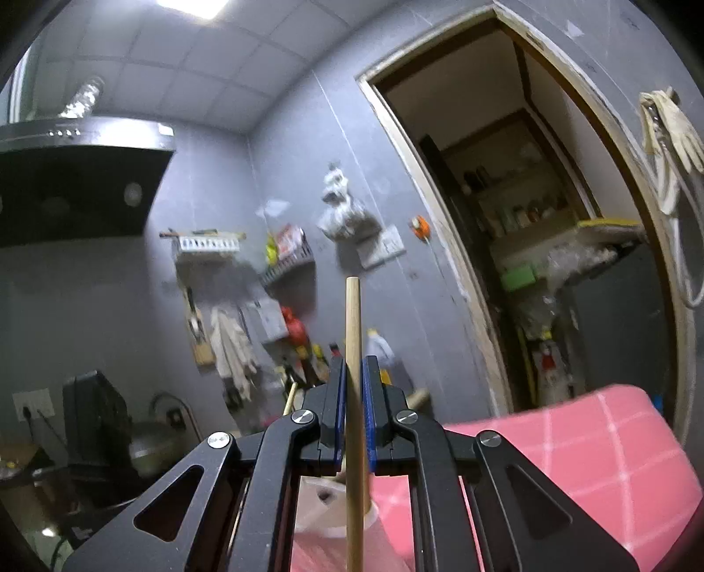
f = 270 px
Order the spot at (483, 249) and the spot at (377, 208) by distance to the camera: which is closest?
Of the spot at (483, 249) and the spot at (377, 208), nearest the camera position is the spot at (377, 208).
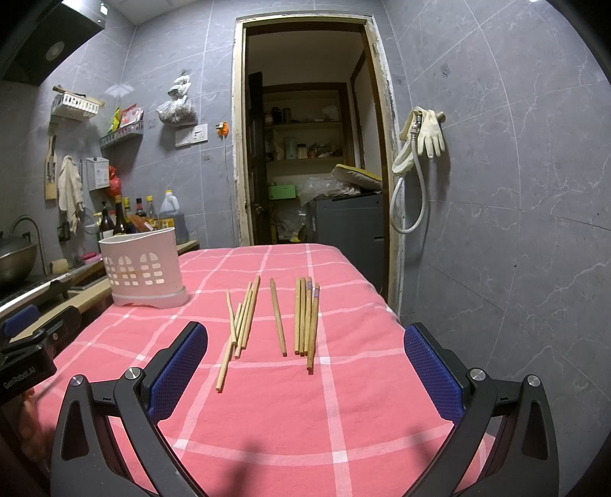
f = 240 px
Order the spot at (380, 389) and the spot at (337, 143) by distance to the camera: which is closest?
Of the spot at (380, 389) and the spot at (337, 143), nearest the camera position is the spot at (380, 389).
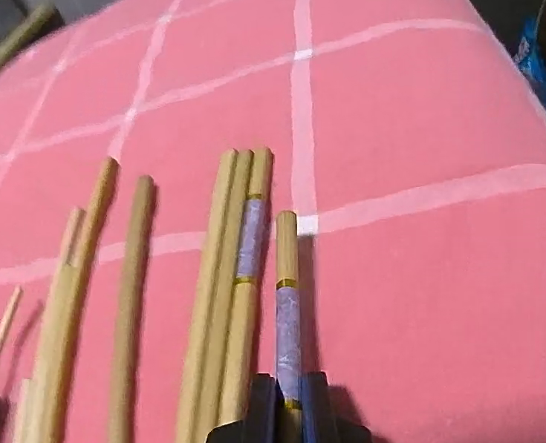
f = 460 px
Order the spot at (91, 185) and the spot at (187, 21) by distance to the camera: which is closest?
Of the spot at (91, 185) and the spot at (187, 21), nearest the camera position is the spot at (91, 185).
